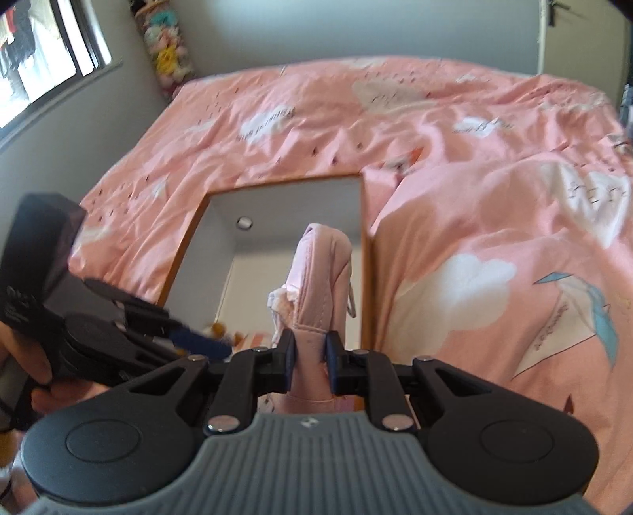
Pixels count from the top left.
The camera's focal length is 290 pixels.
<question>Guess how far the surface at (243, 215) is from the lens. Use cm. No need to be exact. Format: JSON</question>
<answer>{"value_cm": 41}</answer>
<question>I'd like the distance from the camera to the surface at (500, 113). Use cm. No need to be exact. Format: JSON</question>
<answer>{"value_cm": 59}</answer>
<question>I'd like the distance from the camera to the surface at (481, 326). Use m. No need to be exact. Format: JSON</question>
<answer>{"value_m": 0.19}</answer>
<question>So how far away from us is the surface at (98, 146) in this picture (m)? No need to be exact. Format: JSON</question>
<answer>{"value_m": 1.32}</answer>
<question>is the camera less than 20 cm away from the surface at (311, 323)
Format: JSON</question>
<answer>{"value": true}</answer>
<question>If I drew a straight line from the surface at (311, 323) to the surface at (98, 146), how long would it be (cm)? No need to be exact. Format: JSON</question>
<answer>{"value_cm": 188}</answer>
